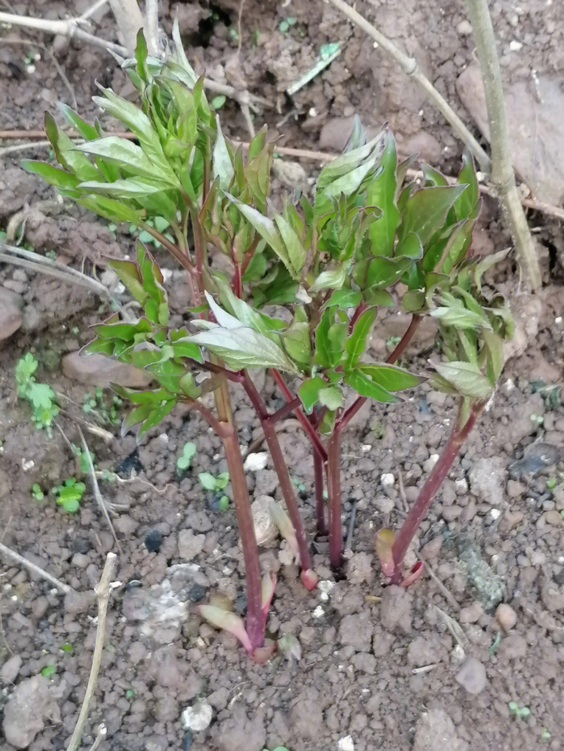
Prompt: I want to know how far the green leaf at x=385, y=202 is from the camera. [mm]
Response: 456

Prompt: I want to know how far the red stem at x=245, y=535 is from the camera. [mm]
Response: 540

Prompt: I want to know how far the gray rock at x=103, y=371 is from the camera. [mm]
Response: 667

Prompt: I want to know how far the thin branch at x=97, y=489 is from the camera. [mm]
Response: 652

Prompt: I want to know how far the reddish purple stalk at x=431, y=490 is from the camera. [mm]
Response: 541

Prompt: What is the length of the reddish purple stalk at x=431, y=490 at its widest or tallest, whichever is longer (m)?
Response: 0.106

